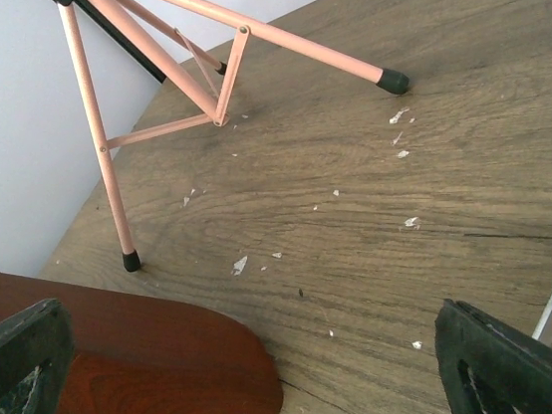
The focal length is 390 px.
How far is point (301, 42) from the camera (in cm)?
35.0
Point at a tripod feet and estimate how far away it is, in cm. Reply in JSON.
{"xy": [393, 82], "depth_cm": 34.9}
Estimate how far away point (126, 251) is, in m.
0.47
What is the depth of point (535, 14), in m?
0.31
